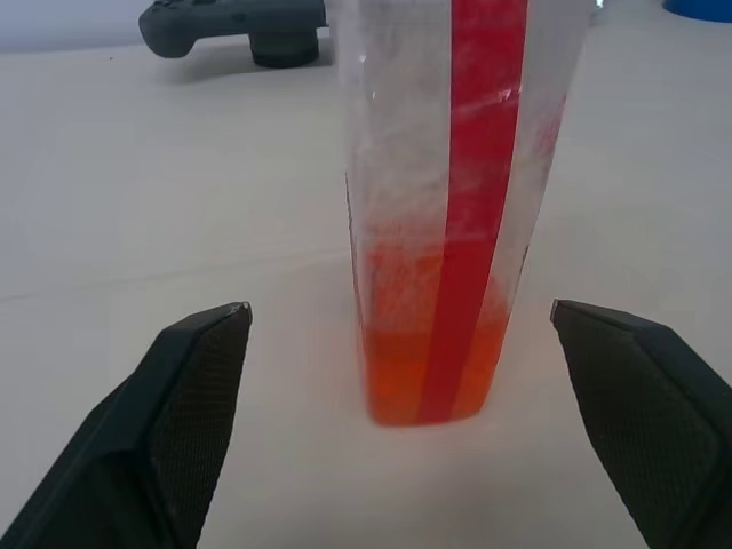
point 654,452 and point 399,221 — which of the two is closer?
point 654,452

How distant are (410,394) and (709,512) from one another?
83 millimetres

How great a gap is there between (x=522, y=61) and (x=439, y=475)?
4.38 inches

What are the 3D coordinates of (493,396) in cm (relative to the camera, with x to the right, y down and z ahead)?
(4.2, 4.0, 15.1)

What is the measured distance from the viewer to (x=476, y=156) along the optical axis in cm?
8.9

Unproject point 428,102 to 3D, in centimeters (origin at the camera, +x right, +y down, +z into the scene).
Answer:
(1.1, -3.2, 8.2)

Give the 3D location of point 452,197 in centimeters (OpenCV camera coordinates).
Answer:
(1.7, -1.7, 9.4)

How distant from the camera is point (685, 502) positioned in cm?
6.2

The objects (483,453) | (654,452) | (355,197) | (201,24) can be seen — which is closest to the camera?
(654,452)

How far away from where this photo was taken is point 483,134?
0.282 ft

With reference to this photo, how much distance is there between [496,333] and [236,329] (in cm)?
7.0

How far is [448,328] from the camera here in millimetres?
120

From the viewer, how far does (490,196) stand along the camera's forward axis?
0.10 meters

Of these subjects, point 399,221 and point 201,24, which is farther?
point 201,24

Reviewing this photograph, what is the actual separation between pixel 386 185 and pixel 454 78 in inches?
0.94

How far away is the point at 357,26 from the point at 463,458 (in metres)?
0.12

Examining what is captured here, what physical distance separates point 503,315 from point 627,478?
52 mm

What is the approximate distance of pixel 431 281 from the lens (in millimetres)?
108

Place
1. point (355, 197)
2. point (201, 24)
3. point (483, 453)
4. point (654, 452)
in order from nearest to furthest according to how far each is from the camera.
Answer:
1. point (654, 452)
2. point (355, 197)
3. point (483, 453)
4. point (201, 24)

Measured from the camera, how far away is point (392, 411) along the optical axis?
0.14 metres

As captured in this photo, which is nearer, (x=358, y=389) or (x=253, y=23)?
(x=358, y=389)

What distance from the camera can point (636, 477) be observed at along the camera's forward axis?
7.3 cm

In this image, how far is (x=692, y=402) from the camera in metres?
0.06
